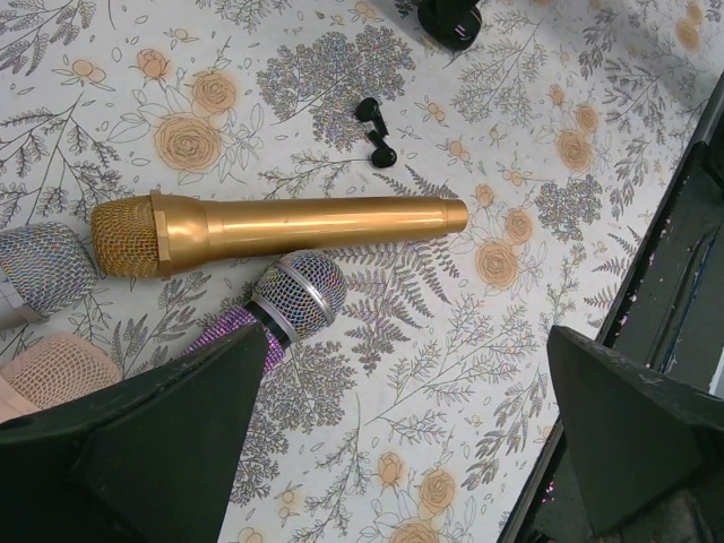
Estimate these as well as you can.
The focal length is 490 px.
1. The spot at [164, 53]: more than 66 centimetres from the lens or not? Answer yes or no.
no
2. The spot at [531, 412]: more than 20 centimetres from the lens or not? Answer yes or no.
yes
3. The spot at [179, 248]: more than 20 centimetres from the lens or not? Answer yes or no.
yes
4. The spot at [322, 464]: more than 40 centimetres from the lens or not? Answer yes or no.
no
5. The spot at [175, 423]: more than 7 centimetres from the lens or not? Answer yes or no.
yes
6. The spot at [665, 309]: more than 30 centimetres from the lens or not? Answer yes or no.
yes
